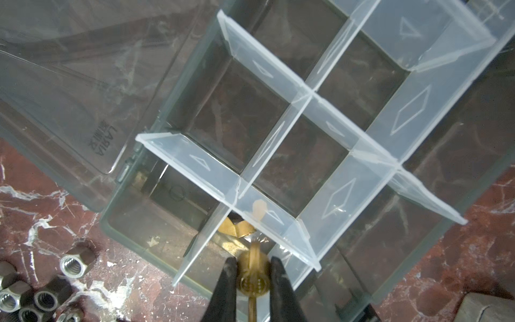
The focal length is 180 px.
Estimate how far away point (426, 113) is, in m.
0.108
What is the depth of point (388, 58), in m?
0.147
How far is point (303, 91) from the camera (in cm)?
10.3
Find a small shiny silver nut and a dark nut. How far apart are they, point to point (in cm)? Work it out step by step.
Small shiny silver nut: at (77, 260), depth ≈ 17.8 cm
Dark nut: at (52, 295), depth ≈ 17.8 cm
Difference across the image ≈ 4.1 cm
Depth difference = 17.8 - 17.8 = 0.0 cm
Total distance = √(difference across the image² + depth difference²) = √(4.1² + 0.0²) = 4.1 cm
